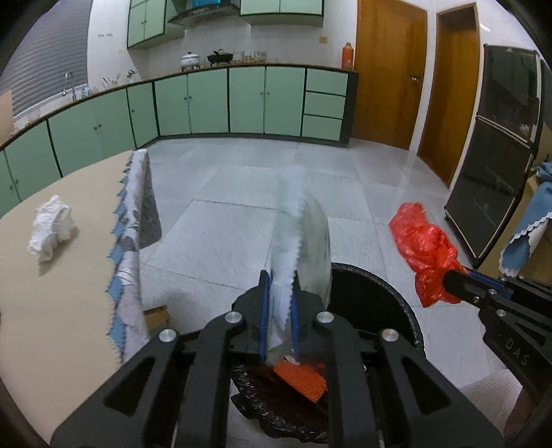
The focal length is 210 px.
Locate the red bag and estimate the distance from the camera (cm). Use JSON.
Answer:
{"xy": [420, 251], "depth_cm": 14.1}

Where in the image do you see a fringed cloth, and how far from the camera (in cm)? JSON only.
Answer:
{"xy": [129, 241], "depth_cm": 14.4}

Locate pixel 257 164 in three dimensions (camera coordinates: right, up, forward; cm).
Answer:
(-15.4, 44.3, 148.4)

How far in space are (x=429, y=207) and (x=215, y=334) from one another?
5.009 ft

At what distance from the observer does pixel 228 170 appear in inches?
55.08

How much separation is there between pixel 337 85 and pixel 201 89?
4.331 ft

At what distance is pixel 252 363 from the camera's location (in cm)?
6.4

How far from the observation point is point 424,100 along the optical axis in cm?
177.2

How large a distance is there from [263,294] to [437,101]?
9.419ft

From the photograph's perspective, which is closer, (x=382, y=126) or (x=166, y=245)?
(x=166, y=245)

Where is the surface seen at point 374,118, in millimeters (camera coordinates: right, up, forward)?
(1153, 1288, 2117)

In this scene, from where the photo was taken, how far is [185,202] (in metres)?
1.08

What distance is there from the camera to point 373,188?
4.239ft

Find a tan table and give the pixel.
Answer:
[69, 275]

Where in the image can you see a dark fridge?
(500, 145)

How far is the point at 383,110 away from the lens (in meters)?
2.03

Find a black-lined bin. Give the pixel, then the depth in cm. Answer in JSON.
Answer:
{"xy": [379, 299], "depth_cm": 36.2}

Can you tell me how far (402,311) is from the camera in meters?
0.32

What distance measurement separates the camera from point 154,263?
2.436ft

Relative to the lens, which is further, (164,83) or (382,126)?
(382,126)

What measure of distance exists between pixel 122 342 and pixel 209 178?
1326 mm

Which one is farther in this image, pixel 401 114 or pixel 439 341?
pixel 401 114

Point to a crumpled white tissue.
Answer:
(51,227)
